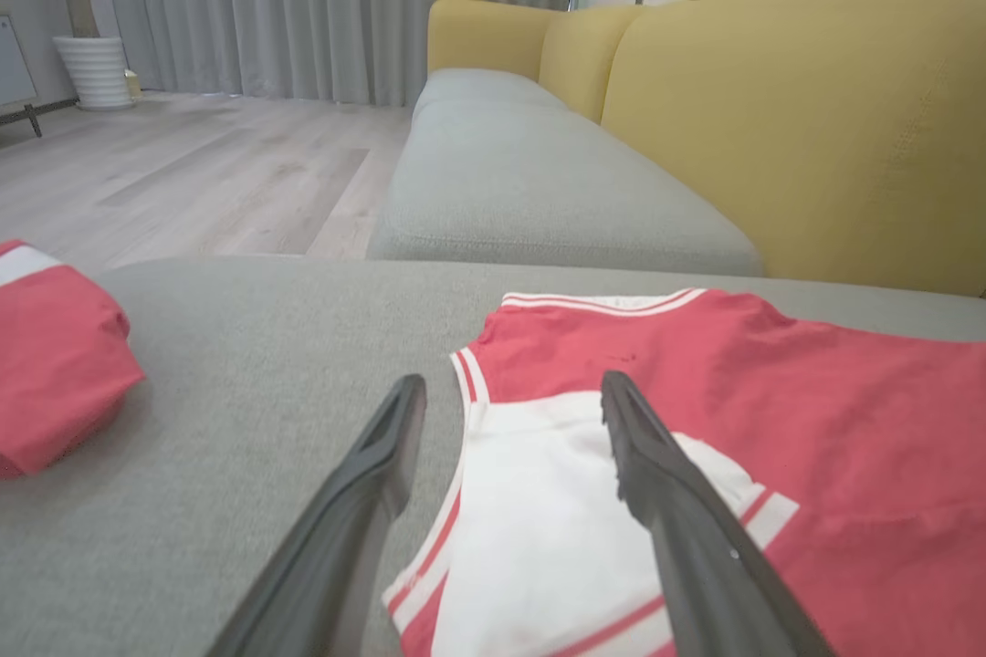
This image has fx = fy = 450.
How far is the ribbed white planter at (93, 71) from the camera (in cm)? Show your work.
Physical size ≈ 28.6 cm
Opposite edges: (70, 76), (124, 66)
Size in pixels = √((124 − 70)² + (76 − 66)²) = 55 px
Distance from the camera = focal length × physical size / size in pixels = 450 × 28.6 / 55 = 234.0 cm
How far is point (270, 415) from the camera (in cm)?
22.8
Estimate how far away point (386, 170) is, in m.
1.949
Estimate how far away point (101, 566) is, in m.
0.162
